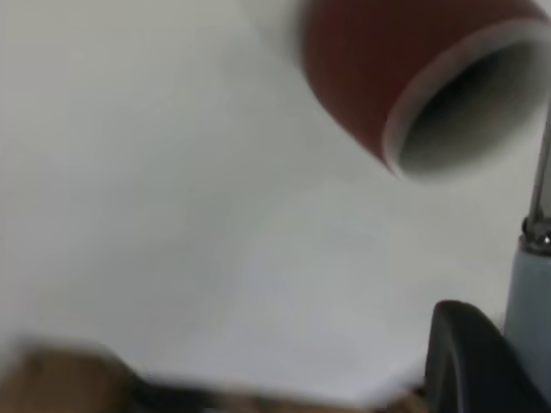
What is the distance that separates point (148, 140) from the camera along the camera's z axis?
0.34 metres

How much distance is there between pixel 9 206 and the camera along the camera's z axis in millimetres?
331

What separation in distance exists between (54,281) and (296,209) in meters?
0.17

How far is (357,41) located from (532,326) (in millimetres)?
186

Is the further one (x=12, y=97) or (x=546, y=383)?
(x=12, y=97)

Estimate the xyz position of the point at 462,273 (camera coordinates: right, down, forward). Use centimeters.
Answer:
(18.3, 6.5, 60.1)

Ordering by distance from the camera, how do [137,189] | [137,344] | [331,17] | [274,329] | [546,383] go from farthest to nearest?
[274,329] > [137,344] > [137,189] > [331,17] > [546,383]

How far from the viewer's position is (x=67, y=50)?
0.923 feet

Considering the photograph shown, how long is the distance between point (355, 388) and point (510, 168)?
37.1cm

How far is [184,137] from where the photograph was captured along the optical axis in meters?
0.35

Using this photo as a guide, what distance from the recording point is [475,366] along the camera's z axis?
0.322 feet

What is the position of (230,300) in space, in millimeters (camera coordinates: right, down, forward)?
(-36, 75, 488)

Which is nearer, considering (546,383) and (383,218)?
(546,383)

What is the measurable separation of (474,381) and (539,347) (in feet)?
0.08

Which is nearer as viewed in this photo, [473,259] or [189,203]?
[189,203]

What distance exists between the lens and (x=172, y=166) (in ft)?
1.18

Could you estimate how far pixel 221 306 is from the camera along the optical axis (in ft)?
1.60

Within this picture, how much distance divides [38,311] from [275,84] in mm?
218

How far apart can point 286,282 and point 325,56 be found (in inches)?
9.84

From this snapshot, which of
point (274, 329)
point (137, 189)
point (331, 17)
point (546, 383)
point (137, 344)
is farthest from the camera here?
point (274, 329)

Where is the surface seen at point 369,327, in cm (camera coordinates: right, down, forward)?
(9.7, 12.6, 63.2)

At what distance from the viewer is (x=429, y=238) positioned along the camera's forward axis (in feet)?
1.74

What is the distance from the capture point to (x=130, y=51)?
0.29 metres
